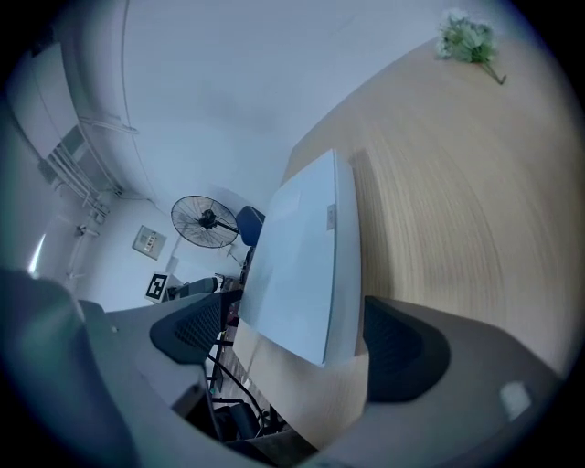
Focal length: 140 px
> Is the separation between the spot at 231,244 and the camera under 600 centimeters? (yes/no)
Yes
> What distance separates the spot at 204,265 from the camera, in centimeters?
Approx. 272 centimeters
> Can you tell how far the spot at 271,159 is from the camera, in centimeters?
Approx. 90 centimeters
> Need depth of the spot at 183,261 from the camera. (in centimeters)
Approx. 249 centimeters
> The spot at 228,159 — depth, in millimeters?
Approx. 964 millimeters
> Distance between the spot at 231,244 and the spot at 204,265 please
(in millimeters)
Approx. 801 millimeters
